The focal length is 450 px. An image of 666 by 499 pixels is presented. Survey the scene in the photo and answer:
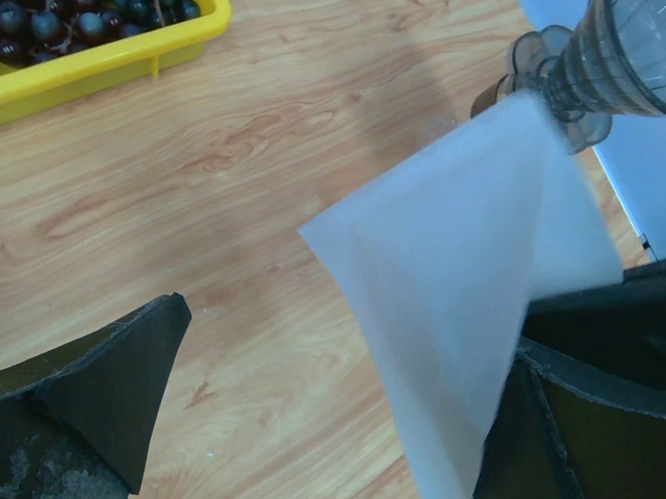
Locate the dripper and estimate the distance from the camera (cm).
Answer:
[652, 57], 28.5 cm

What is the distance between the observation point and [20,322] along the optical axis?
0.29 m

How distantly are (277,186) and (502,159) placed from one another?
29.2 centimetres

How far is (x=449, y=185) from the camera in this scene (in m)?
0.11

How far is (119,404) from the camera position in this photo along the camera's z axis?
100 millimetres

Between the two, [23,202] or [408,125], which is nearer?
[23,202]

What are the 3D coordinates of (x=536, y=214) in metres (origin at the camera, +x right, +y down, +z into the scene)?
(0.045, -0.008, 0.103)

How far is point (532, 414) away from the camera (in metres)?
0.09

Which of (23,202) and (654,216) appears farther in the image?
(654,216)

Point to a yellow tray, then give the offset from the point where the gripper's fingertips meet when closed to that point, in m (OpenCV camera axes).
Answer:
(69, 73), offset (-0.158, -0.131, 0.127)

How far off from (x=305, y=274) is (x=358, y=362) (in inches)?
3.42

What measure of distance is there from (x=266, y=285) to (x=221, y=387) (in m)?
0.09

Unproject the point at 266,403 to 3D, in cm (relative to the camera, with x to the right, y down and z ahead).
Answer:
(-5.2, 12.1, 34.8)

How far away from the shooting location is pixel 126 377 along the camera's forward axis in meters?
0.10

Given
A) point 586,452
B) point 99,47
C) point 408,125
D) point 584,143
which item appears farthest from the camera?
point 408,125

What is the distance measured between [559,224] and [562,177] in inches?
0.41

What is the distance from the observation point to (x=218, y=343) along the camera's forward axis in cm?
34.1

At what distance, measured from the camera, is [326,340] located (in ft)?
1.23

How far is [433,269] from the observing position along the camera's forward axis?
0.358 feet
